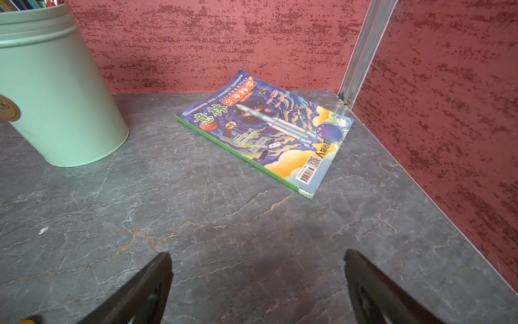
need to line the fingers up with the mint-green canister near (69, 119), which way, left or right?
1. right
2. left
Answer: 2. left
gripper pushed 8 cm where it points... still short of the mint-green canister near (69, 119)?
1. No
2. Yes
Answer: 2. Yes
